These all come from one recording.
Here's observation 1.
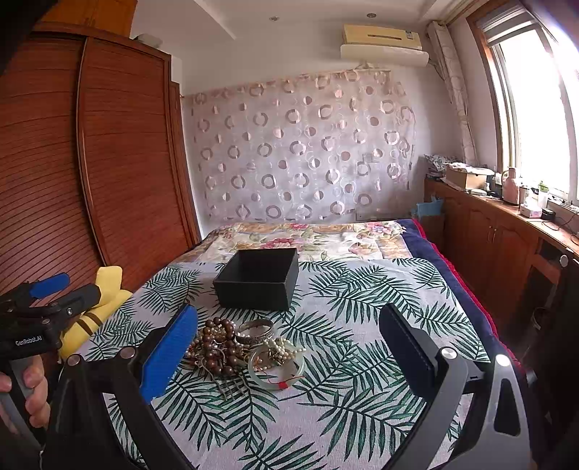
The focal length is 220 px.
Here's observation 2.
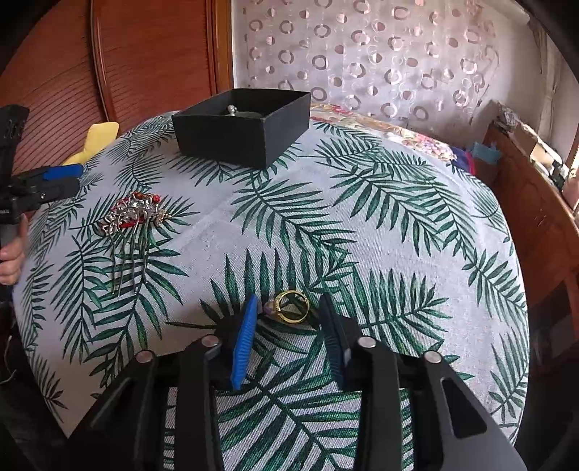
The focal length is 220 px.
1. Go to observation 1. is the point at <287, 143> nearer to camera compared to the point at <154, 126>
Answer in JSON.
{"value": false}
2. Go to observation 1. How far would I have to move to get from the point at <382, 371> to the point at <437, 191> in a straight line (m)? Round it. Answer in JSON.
{"value_m": 2.0}
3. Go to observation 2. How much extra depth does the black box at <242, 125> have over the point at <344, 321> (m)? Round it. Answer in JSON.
{"value_m": 0.1}
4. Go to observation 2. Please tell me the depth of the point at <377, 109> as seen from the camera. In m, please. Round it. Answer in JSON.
{"value_m": 1.6}
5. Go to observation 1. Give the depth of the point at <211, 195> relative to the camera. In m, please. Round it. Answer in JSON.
{"value_m": 2.4}
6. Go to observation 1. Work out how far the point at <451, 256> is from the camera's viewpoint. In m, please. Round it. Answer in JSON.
{"value_m": 1.5}
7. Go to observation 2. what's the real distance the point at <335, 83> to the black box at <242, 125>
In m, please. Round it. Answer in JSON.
{"value_m": 2.0}
